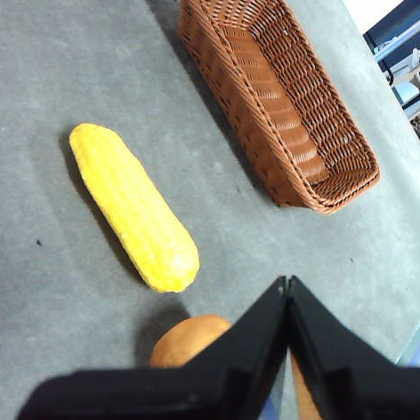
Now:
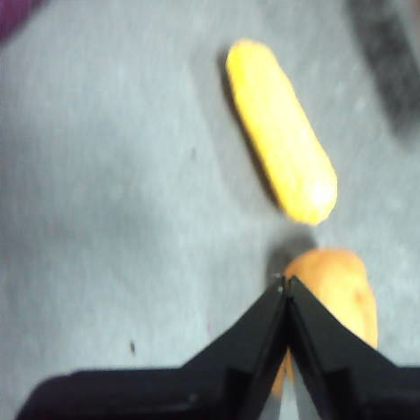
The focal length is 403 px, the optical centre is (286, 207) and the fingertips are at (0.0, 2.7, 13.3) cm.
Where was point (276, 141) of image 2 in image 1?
[129, 218]
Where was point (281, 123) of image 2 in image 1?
[133, 199]
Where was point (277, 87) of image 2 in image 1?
[125, 164]
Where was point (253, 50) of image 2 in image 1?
[95, 130]
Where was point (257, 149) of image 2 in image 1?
[111, 226]
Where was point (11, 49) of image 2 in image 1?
out of view
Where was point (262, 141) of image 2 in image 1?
[116, 219]
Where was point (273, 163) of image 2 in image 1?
[130, 239]
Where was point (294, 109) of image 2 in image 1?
[146, 184]
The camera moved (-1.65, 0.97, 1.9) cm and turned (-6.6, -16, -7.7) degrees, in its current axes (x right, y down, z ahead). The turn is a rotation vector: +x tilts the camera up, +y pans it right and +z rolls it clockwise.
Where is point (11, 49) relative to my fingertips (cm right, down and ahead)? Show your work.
Match in image 1: out of view, so can't triangulate
Estimated depth: about 22.2 cm
Right of the camera = (x - centre x) * depth / focal length = (11 - 286) * 22.2 / 403 = -15.1 cm
Down from the camera = (y - centre y) * depth / focal length = (49 - 207) * 22.2 / 403 = -8.7 cm
Offset = (right, down, depth) - fingertips = (-15.1, -8.7, 22.2) - (0.0, 2.7, 13.3) = (-15.1, -11.4, 8.9) cm
Between the fingers? no
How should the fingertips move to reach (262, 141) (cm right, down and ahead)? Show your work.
Match in image 1: (116, 219)
Lens distortion: small
Corrected for the turn = (116, 219) rotated by (6.6, 16, 7.7) degrees = (240, 159)
Disparity in x = 240 - 262 = -22 px
Pixels from centre = 240 - 286 = -46 px
Depth = (focal length * move right - pixels from centre * move ahead) / disparity = (403 * (-1.65) - (-46) * 1.9) / (-22) = (-664.95 - (-87.4)) / (-22) = -577.55 / (-22) = 26.3 cm
Right of the camera = (x - centre x) * depth / focal length = (262 - 286) * 26.3 / 403 = -1.6 cm
Down from the camera = (y - centre y) * depth / focal length = (141 - 207) * 26.3 / 403 = -4.3 cm
Offset = (right, down, depth) - fingertips = (-1.6, -4.3, 26.3) - (0.0, 2.7, 13.3) = (-1.6, -7.0, 13.0) cm
Between the fingers? no
